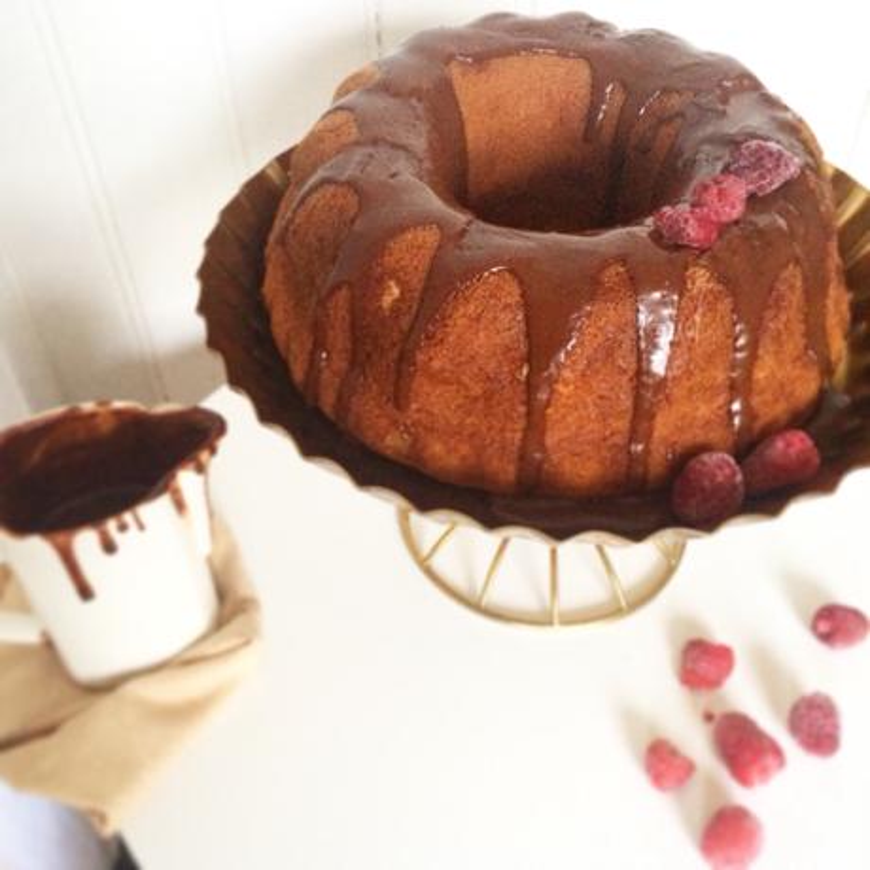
Longest side of the raspberry at pixel column 782, row 462 — how long? -> close to 1.1 inches
Would the golden brown cake crust at pixel column 547, row 258 make it through a 4.9 inches-wide passage? -> nope
Which one is farther, camera-wise: the golden brown cake crust at pixel column 547, row 258 or the gold cake stand base at pixel column 553, row 598? -> That would be the gold cake stand base.
